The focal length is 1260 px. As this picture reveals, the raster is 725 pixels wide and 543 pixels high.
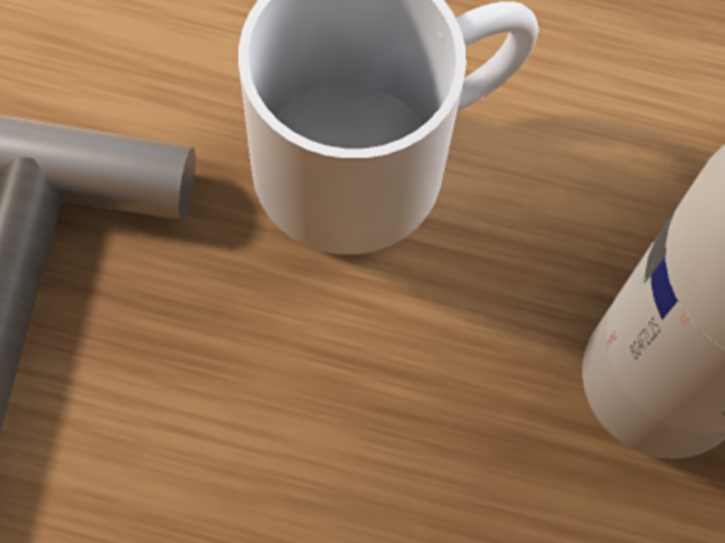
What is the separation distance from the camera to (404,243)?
46.2 centimetres

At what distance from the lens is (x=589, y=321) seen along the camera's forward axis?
0.454 m

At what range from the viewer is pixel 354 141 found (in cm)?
47.1

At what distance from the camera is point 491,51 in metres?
0.491

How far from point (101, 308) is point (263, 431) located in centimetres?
7.4

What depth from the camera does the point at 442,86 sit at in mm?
432

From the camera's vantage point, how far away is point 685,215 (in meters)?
0.323

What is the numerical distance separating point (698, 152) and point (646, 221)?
3.7 cm

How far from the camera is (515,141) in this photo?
478 mm

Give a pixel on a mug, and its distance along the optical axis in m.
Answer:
(362, 90), 0.479 m

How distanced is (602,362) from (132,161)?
0.176 m

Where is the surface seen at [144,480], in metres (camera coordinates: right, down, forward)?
(-0.074, 0.071, 0.428)

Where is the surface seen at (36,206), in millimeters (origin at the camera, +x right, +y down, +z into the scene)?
(-113, -23, 438)

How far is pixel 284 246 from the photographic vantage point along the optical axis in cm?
46.0

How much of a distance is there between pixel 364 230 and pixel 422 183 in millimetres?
29
